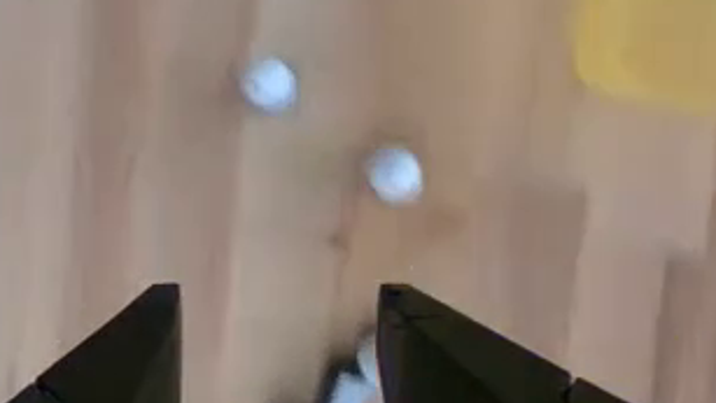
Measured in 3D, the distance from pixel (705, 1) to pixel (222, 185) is 193 mm.
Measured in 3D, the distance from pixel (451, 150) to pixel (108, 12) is 149 mm.
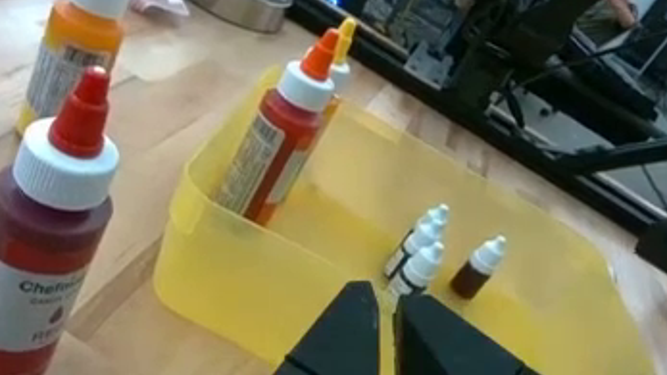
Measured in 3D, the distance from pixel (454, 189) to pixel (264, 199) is 144 mm.
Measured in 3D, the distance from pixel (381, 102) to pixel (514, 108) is 216 mm.
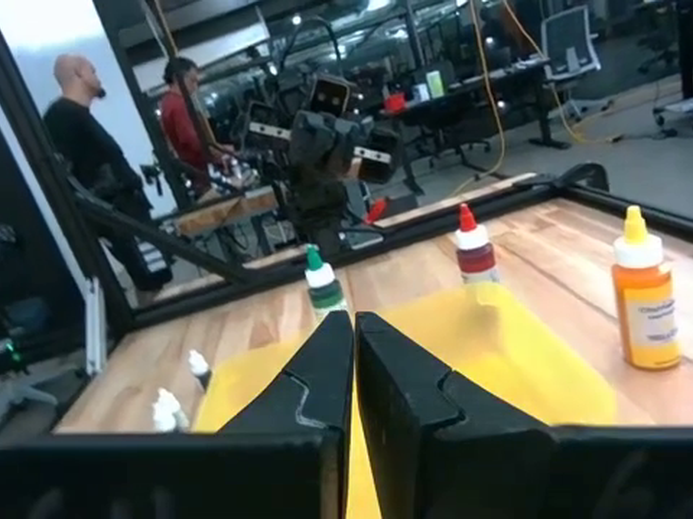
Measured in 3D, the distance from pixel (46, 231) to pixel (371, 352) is 3115 mm.
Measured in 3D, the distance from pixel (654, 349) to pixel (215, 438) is 388 mm.
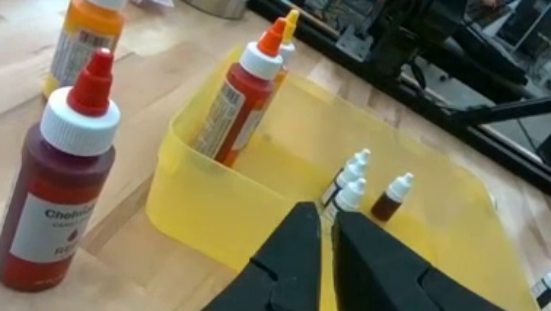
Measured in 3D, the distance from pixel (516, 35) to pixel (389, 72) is 3358 mm.
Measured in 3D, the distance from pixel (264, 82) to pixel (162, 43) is 228 mm.
